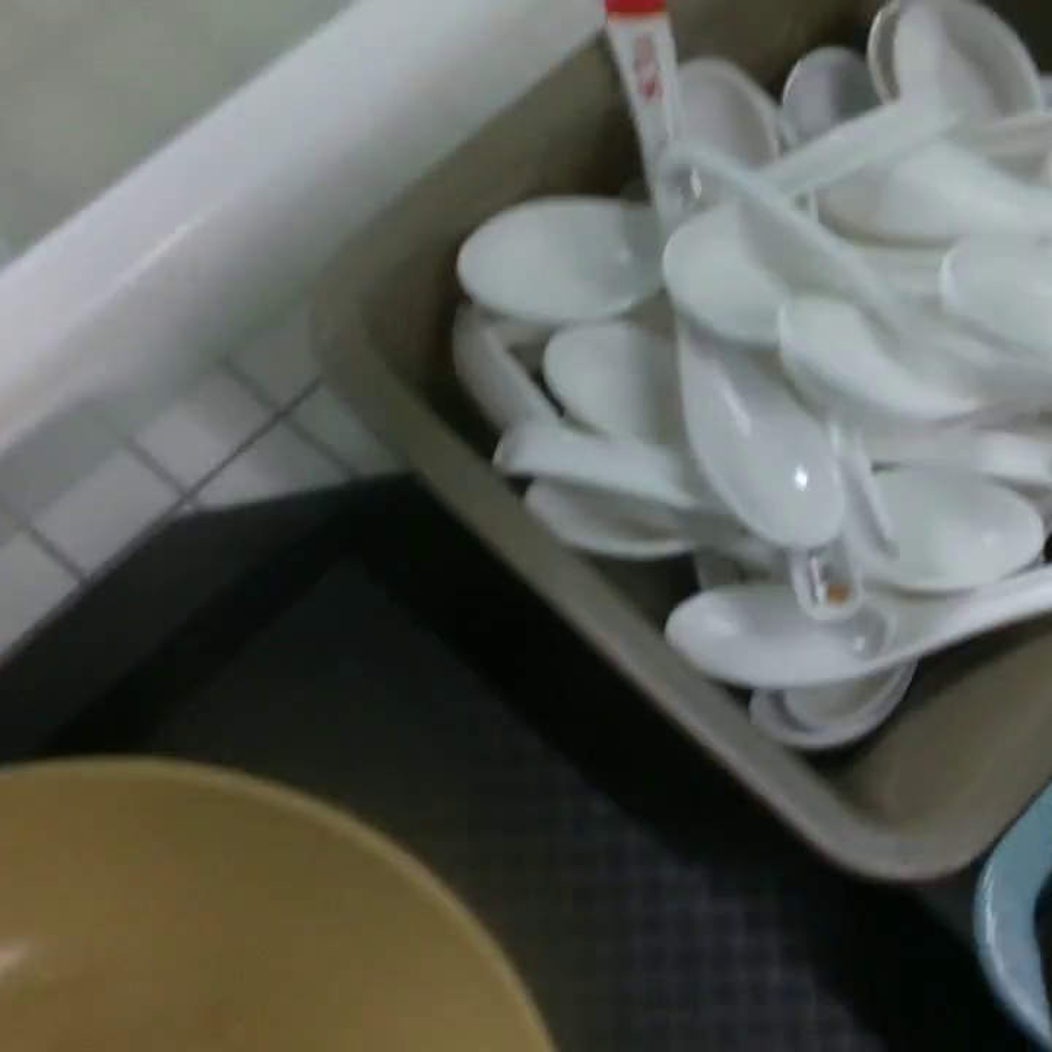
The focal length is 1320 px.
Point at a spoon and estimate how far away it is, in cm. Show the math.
Pixel: (561, 260)
Endpoints: (458, 262), (659, 262)
Apparent size = 659 - 458 = 201 px
Real size ≈ 5.7 cm
Depth = focal length × real size / apparent size = 1320 × 5.7 / 201 = 37.4 cm
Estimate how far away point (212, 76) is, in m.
0.441
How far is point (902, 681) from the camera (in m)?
0.385
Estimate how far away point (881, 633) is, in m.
0.371
